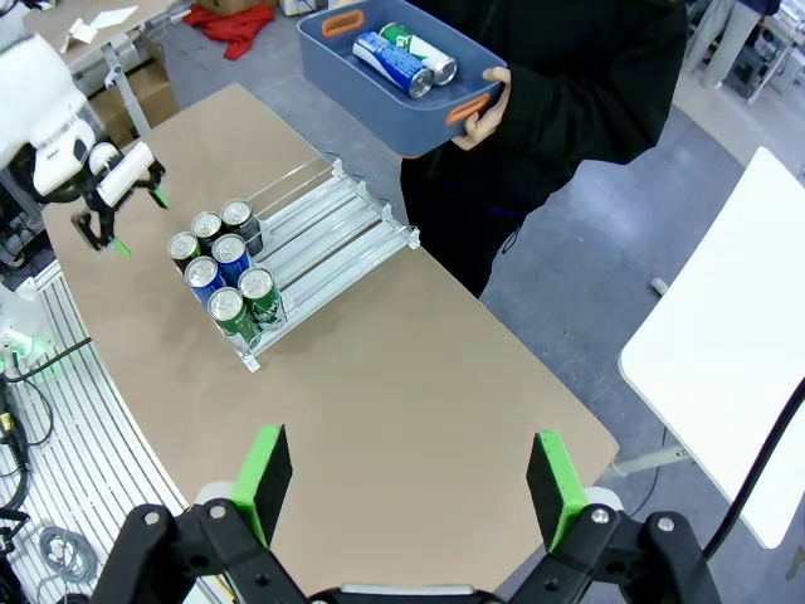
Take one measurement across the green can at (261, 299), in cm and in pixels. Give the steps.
True size ≈ 5.2 cm
Edges: (247, 307), (278, 291)
Size in the image = √((278 - 247)² + (307 - 291)²) = 35 px
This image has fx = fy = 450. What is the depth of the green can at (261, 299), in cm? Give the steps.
Distance from the camera = focal length · true size / size in the image = 450 · 5.2 / 35 = 66.9 cm
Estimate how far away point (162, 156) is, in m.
0.890
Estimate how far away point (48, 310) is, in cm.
86.4
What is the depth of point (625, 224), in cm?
201.8
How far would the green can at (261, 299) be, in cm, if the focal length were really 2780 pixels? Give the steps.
Distance from the camera = focal length · true size / size in the image = 2780 · 5.2 / 35 = 413.0 cm
